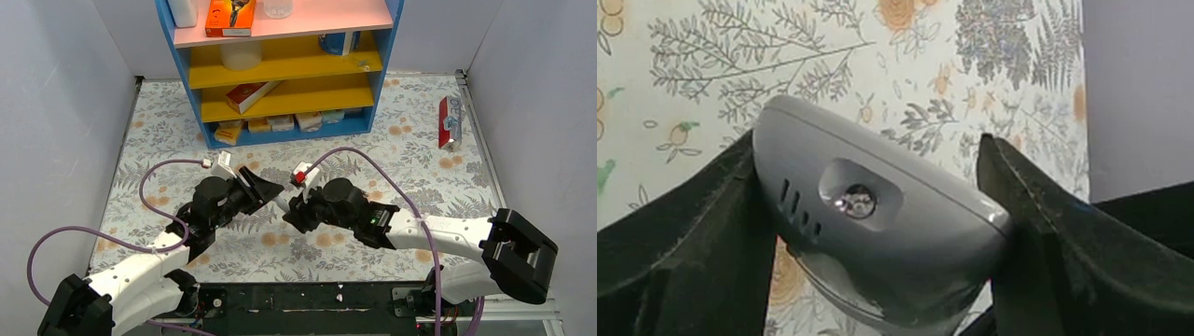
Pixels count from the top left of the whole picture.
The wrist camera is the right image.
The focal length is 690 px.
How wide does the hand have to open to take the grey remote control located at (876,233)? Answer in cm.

3.9 centimeters

